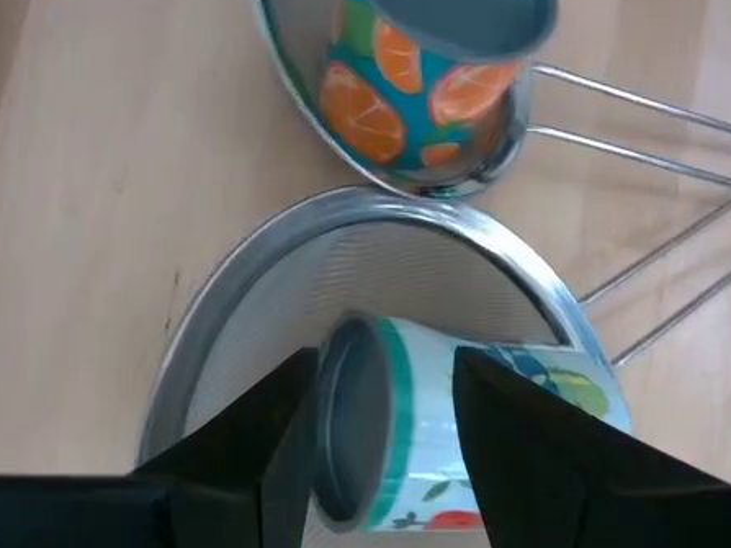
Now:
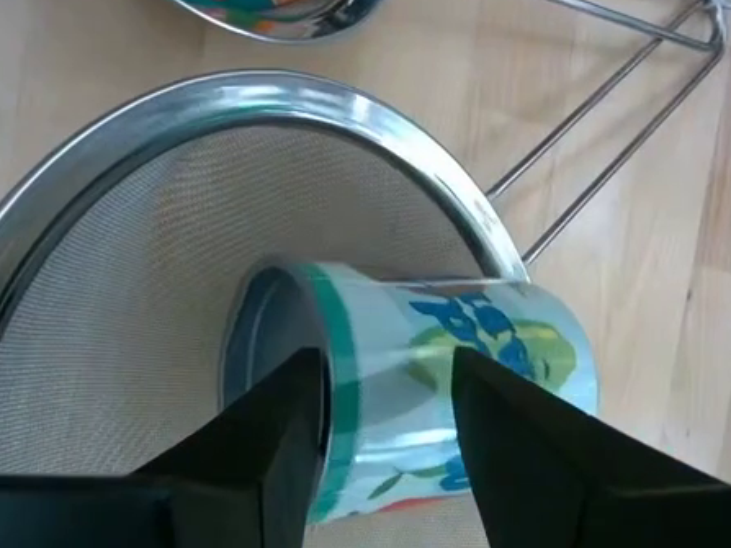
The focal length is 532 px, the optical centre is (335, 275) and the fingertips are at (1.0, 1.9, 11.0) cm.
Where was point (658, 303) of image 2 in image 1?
out of view
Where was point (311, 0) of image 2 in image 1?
[454, 167]
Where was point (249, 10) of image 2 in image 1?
[404, 173]
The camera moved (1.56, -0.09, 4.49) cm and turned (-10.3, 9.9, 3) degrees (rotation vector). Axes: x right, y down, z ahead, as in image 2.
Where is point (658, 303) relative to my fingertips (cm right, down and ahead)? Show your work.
In image 1: out of view, so can't triangulate
Depth ~ 24.9 cm
Right of the camera ~ 15.3 cm
Down from the camera ~ 1.3 cm
From the fingertips = (right, down, depth) - fingertips = (15.3, 1.3, 24.9) - (1.0, 1.9, 11.0) = (14.3, -0.6, 13.9) cm
Between the fingers? no
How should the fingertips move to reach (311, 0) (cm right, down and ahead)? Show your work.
In image 1: (454, 167)
Lens distortion: small
Without the rotation = (454, 167) rotated by (10.3, -9.9, -3) degrees = (355, 62)
Disparity in y = 62 - 0 = 62 px
Pixels from centre = 62 - 275 = -213 px
Depth = (focal length * move down - pixels from centre * move ahead) / disparity = (532 * (-0.09) - (-213) * 4.49) / 62 = (-47.88 - (-956.37)) / 62 = 908.49 / 62 = 14.7 cm
Right of the camera = (x - centre x) * depth / focal length = (311 - 335) * 14.7 / 532 = -0.7 cm
Down from the camera = (y - centre y) * depth / focal length = (0 - 275) * 14.7 / 532 = -7.6 cm
From the fingertips = (right, down, depth) - fingertips = (-0.7, -7.6, 14.7) - (1.0, 1.9, 11.0) = (-1.7, -9.5, 3.7) cm
Between the fingers? no
